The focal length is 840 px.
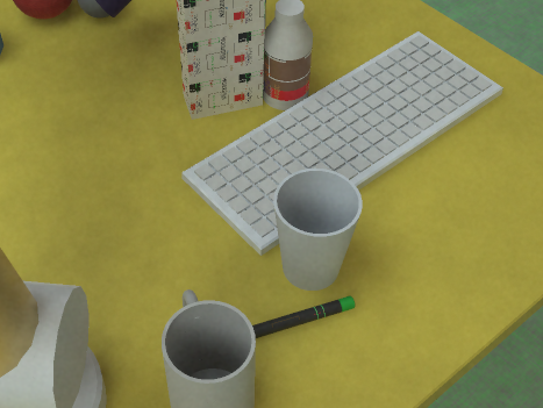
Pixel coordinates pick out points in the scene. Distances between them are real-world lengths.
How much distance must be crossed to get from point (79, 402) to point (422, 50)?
1.897ft

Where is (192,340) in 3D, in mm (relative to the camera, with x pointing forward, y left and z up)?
(701, 66, -114)

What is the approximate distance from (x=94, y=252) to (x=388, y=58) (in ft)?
1.366

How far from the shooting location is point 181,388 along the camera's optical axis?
2.102 feet

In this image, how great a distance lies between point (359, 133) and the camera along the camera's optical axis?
3.010ft

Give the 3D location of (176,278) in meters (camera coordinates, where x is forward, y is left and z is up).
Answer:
(0.813, 0.093, -0.073)

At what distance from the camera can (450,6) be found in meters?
2.230

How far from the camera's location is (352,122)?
3.051 ft

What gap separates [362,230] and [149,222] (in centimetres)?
21.6

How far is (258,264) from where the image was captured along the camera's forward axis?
826mm

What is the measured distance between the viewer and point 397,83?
96.8 cm

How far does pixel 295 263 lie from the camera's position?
30.40 inches

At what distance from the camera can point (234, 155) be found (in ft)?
2.930

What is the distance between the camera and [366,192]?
88.7 centimetres

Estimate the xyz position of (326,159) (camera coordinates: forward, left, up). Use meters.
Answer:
(0.892, -0.057, 0.047)
